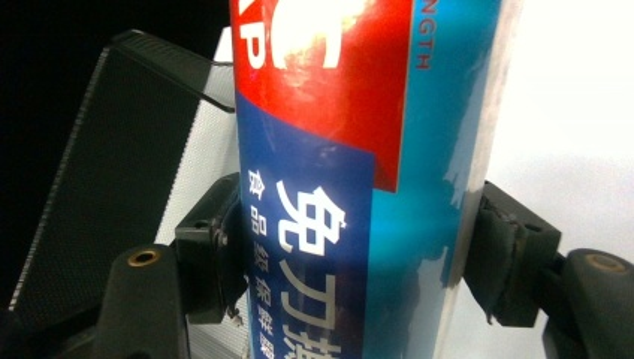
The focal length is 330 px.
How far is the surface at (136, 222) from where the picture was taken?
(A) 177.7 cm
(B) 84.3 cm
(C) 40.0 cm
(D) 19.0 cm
C

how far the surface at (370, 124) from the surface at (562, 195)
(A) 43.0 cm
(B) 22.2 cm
B

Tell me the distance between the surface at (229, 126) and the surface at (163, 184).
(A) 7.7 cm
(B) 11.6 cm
B

